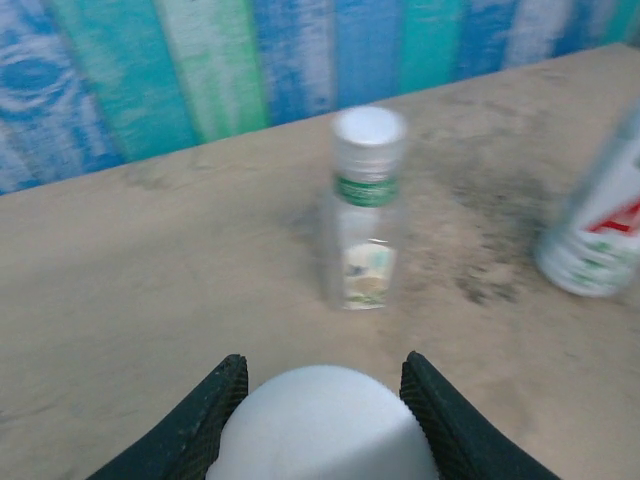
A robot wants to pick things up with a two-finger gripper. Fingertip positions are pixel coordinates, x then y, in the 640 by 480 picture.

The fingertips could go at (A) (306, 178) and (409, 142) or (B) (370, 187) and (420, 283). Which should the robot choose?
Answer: A

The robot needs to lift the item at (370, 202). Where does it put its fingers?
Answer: [[315, 171], [417, 176]]

